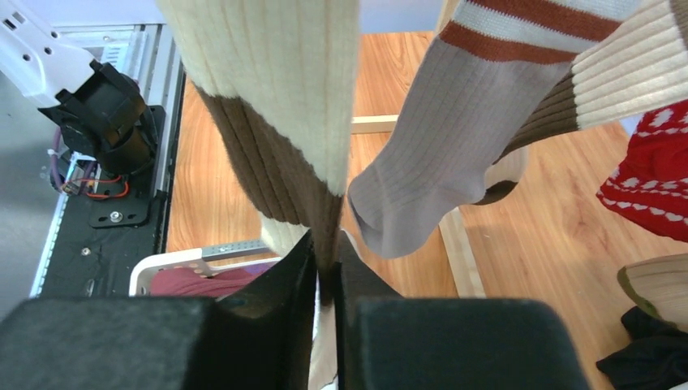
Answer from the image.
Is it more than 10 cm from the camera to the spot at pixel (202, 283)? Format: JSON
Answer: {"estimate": true}
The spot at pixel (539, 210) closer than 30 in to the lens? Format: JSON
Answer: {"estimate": true}
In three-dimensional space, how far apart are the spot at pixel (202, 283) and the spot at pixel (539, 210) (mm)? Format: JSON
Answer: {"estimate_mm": 439}
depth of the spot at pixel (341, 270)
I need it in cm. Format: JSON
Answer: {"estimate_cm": 9.7}
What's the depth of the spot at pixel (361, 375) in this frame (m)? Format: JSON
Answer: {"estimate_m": 0.030}
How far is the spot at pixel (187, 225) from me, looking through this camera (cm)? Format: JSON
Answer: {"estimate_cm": 44.6}
